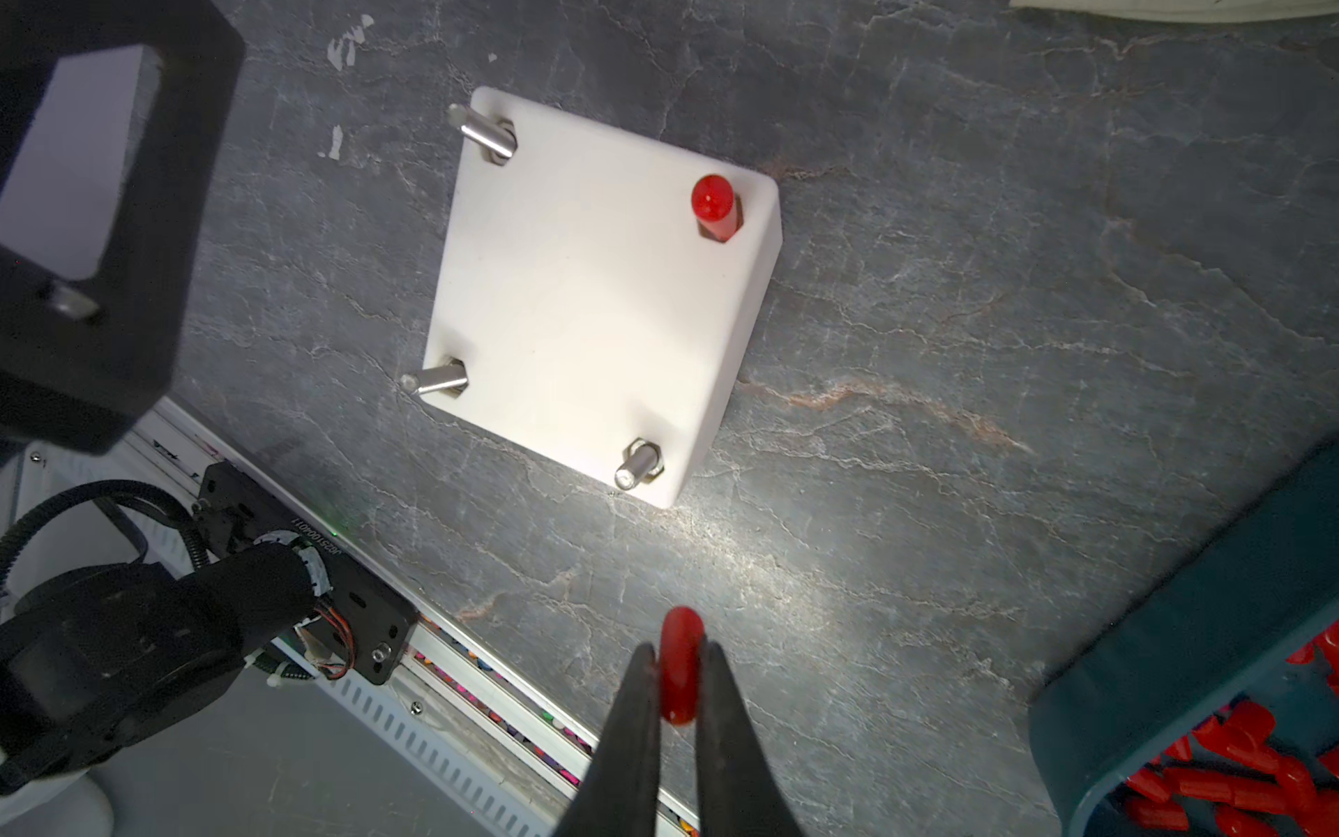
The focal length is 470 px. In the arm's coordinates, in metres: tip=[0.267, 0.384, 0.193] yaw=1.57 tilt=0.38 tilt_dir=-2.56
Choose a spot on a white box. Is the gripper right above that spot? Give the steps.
White box: at (593, 303)
Going straight down, the gripper lands at: (675, 675)
Error right in the image ~ -0.043 m
Error up in the image ~ 0.073 m
Image right, in the arm's axes = (cos(yaw), sin(yaw)) = (cos(1.57), sin(1.57)) = (0.001, 1.000)
Image up, in the arm's axes = (-sin(yaw), cos(yaw)) = (-1.000, 0.001)
Move = error right * image right + error up * image up = -0.043 * (0.001, 1.000) + 0.073 * (-1.000, 0.001) = (-0.073, -0.043) m
New position = tip + move = (0.267, 0.384) + (-0.073, -0.043) = (0.194, 0.341) m
Distance to move = sqrt((-0.073)**2 + (-0.043)**2) = 0.085 m
Lined up (within 0.02 m)? 0.085 >= 0.02, so no
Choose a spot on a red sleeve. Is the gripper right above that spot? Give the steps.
Red sleeve: at (682, 673)
Going straight down, the gripper lands at: (675, 675)
Error right in the image ~ 0.002 m
Error up in the image ~ 0.003 m
Image right, in the arm's axes = (cos(yaw), sin(yaw)) = (cos(1.57), sin(1.57)) = (0.001, 1.000)
Image up, in the arm's axes = (-sin(yaw), cos(yaw)) = (-1.000, 0.001)
Move = error right * image right + error up * image up = 0.002 * (0.001, 1.000) + 0.003 * (-1.000, 0.001) = (-0.003, 0.002) m
New position = tip + move = (0.267, 0.384) + (-0.003, 0.002) = (0.264, 0.386) m
Distance to move = sqrt((-0.003)**2 + 0.002**2) = 0.004 m
Lined up (within 0.02 m)? 0.004 < 0.02, so yes
